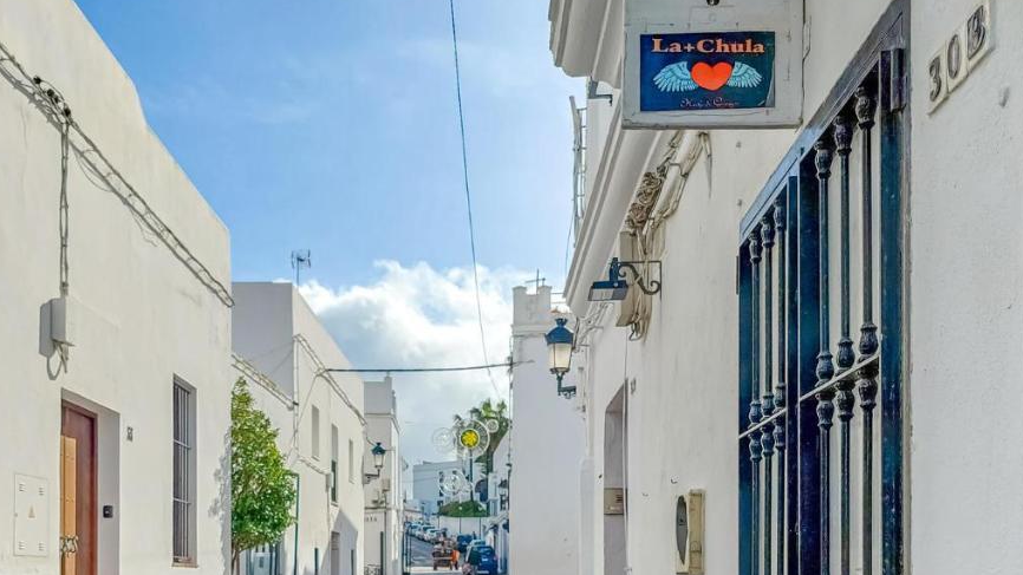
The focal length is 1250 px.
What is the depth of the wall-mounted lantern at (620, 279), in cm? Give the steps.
Edge pixels: (590, 285), (662, 281)
Physical size ≈ 30.7 cm
Size in the image = √((662 - 590)² + (285 - 281)²) = 72 px
Depth = focal length · physical size / size in the image = 1250 · 30.7 / 72 = 533.0 cm
